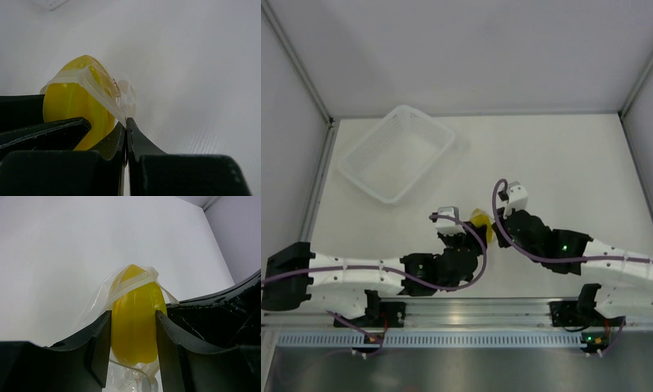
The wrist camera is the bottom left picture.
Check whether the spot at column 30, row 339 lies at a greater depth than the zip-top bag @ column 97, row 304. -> No
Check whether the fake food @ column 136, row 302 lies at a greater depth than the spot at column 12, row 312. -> No
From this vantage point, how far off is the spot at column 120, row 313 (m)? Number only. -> 0.131
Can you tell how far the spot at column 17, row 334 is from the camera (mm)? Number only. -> 242
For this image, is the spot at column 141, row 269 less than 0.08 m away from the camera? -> No
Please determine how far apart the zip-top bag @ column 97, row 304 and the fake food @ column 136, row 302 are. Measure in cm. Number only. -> 20.3
